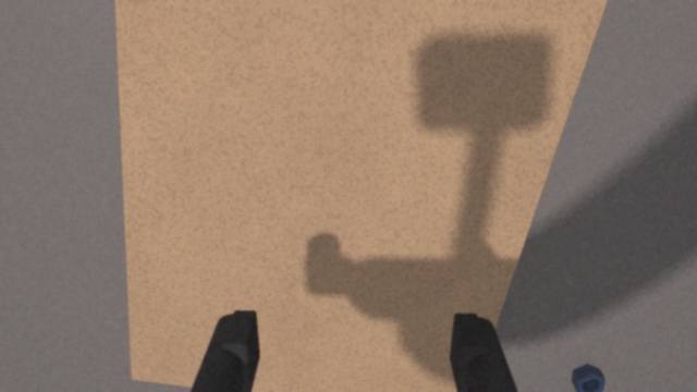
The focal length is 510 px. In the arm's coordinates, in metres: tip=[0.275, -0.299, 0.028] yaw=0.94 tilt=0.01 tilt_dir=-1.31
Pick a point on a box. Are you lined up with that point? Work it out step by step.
Box: pixel (334, 176)
Going straight down, the gripper lands at: (357, 202)
Error right in the image ≈ -0.011 m
Error up in the image ≈ 0.014 m
Image right, in the arm's axes = (cos(yaw), sin(yaw)) = (cos(0.94), sin(0.94)) = (0.590, 0.808)
Image up, in the arm's axes = (-sin(yaw), cos(yaw)) = (-0.808, 0.590)
Move = error right × image right + error up × image up = -0.011 × (0.590, 0.808) + 0.014 × (-0.808, 0.590) = (-0.018, -0.001) m
Goal = tip + move = (0.275, -0.299) + (-0.018, -0.001) = (0.257, -0.300) m
Length of the move = √((-0.018)² + (-0.001)²) = 0.018 m
Lined up (within 0.02 m)? 0.018 < 0.02, so yes
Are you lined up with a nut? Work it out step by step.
Nut: pixel (586, 374)
Going straight down, the gripper lands at: (357, 202)
Error right in the image ≈ 0.164 m
Error up in the image ≈ -0.157 m
Image right, in the arm's axes = (cos(yaw), sin(yaw)) = (cos(0.94), sin(0.94)) = (0.590, 0.808)
Image up, in the arm's axes = (-sin(yaw), cos(yaw)) = (-0.808, 0.590)
Move = error right × image right + error up × image up = 0.164 × (0.590, 0.808) + (-0.157) × (-0.808, 0.590) = (0.224, 0.040) m
Goal = tip + move = (0.275, -0.299) + (0.224, 0.040) = (0.499, -0.259) m
Length of the move = √(0.224² + 0.040²) = 0.228 m
Lined up (within 0.02 m)? 0.228 ≥ 0.02, so no
